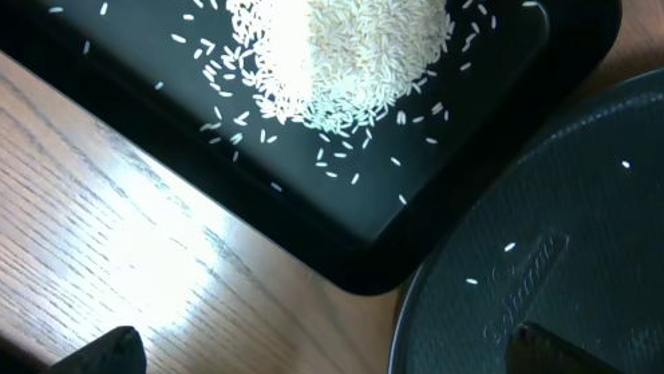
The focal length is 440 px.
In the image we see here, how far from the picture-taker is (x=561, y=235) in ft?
0.860

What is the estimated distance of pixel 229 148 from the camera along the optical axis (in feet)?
0.756

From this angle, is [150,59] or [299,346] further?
[299,346]

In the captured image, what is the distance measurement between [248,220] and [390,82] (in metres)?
0.102

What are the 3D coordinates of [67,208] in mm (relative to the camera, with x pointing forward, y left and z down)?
(233, 144, 12)

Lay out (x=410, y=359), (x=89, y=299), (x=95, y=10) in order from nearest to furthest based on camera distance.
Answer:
(x=95, y=10), (x=89, y=299), (x=410, y=359)

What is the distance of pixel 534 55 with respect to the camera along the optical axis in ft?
0.767

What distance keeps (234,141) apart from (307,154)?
0.039 m

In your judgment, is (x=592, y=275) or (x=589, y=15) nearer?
(x=589, y=15)

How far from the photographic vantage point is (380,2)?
218 mm

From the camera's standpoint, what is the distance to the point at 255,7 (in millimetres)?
214

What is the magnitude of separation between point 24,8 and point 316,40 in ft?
0.457

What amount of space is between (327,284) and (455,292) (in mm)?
78

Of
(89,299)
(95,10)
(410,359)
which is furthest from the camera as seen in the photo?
(410,359)

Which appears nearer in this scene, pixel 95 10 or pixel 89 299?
pixel 95 10

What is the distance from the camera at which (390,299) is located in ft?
0.874

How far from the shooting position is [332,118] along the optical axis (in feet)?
0.760

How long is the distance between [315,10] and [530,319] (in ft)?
0.744

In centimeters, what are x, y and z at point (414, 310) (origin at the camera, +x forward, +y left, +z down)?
(26.3, -5.0, 7.5)

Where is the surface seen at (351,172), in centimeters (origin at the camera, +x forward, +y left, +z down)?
(24.1, -1.1, -0.8)

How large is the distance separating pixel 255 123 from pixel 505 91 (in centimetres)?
13.6

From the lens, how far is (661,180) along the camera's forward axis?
260 mm

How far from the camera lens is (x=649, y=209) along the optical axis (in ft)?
0.869
